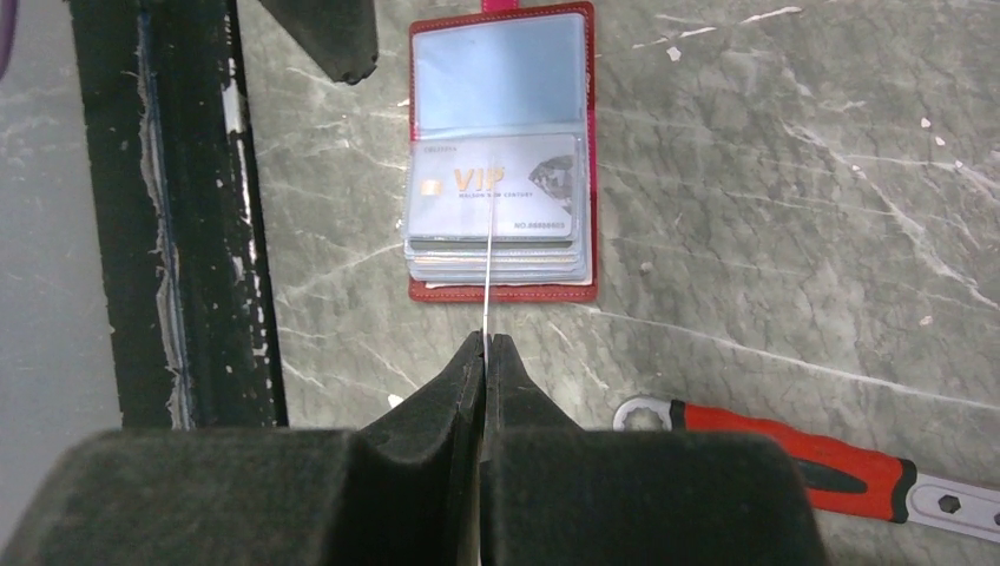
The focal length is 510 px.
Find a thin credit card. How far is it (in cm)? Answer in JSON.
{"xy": [515, 168], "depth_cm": 26.3}
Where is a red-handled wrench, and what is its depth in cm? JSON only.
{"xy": [866, 484], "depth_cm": 23.1}
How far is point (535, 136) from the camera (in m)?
0.264
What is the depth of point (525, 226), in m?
0.256
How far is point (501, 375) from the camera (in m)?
0.106
